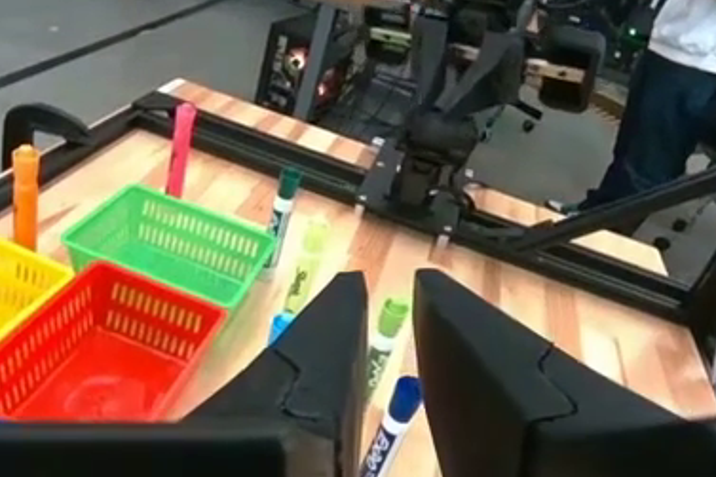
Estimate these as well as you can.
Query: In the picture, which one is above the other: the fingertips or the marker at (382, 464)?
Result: the fingertips
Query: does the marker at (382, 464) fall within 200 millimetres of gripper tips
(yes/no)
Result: no
